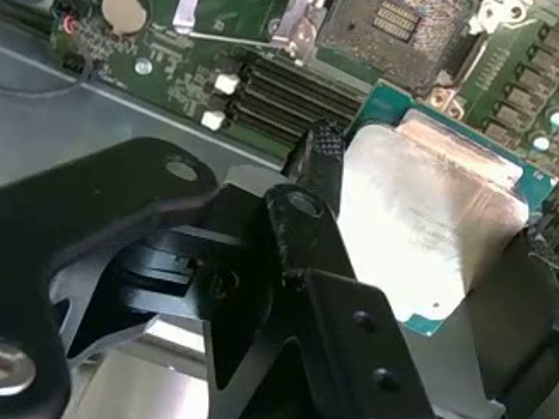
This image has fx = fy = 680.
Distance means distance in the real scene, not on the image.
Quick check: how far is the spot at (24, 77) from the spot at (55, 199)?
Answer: 26.4 cm
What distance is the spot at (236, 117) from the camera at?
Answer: 34.5 cm
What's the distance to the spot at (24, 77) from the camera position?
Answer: 33.2 cm
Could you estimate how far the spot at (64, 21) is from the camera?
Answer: 31.9 cm
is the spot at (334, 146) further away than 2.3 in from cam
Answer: Yes
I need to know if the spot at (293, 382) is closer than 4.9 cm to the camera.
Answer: No
